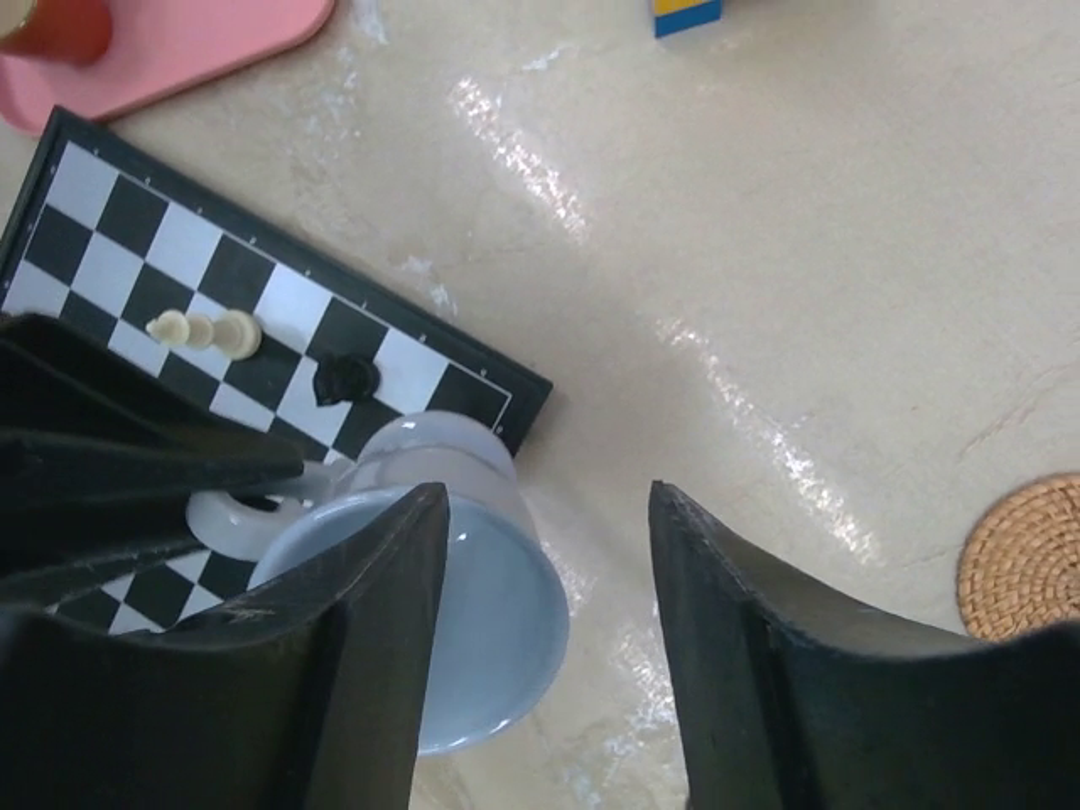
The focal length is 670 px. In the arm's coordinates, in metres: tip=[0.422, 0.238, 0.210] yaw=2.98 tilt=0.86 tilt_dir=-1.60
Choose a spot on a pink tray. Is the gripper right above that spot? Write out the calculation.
Pink tray: pixel (171, 46)
Where the gripper would land: (610, 439)
Error right in the picture: about -0.243 m
Error up in the picture: about 0.217 m
Picture right, in the arm's axes = (cos(yaw), sin(yaw)) = (cos(2.98), sin(2.98)) = (-0.987, 0.161)
Picture up, in the arm's axes = (-sin(yaw), cos(yaw)) = (-0.161, -0.987)
Move = error right * picture right + error up * picture up = -0.243 * (-0.987, 0.161) + 0.217 * (-0.161, -0.987) = (0.205, -0.253) m
Target = tip + move = (0.422, 0.238) + (0.205, -0.253) = (0.627, -0.015) m
Length of the move = sqrt(0.205^2 + (-0.253)^2) = 0.326 m
Lined up (within 0.02 m)? 0.326 >= 0.02, so no
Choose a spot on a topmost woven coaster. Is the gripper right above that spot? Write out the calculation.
Topmost woven coaster: pixel (1018, 581)
Where the gripper would land: (610, 439)
Error right in the picture: about 0.192 m
Error up in the picture: about -0.066 m
Picture right, in the arm's axes = (cos(yaw), sin(yaw)) = (cos(2.98), sin(2.98)) = (-0.987, 0.161)
Picture up, in the arm's axes = (-sin(yaw), cos(yaw)) = (-0.161, -0.987)
Move = error right * picture right + error up * picture up = 0.192 * (-0.987, 0.161) + (-0.066) * (-0.161, -0.987) = (-0.179, 0.096) m
Target = tip + move = (0.422, 0.238) + (-0.179, 0.096) = (0.243, 0.334) m
Length of the move = sqrt((-0.179)^2 + 0.096^2) = 0.203 m
Lined up (within 0.02 m)? 0.203 >= 0.02, so no
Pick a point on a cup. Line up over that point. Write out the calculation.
Cup: pixel (88, 26)
Where the gripper would land: (610, 439)
Error right in the picture: about -0.277 m
Error up in the picture: about 0.221 m
Picture right, in the arm's axes = (cos(yaw), sin(yaw)) = (cos(2.98), sin(2.98)) = (-0.987, 0.161)
Picture up, in the arm's axes = (-sin(yaw), cos(yaw)) = (-0.161, -0.987)
Move = error right * picture right + error up * picture up = -0.277 * (-0.987, 0.161) + 0.221 * (-0.161, -0.987) = (0.238, -0.263) m
Target = tip + move = (0.422, 0.238) + (0.238, -0.263) = (0.660, -0.025) m
Length of the move = sqrt(0.238^2 + (-0.263)^2) = 0.355 m
Already lined up (within 0.02 m)? 0.355 >= 0.02, so no
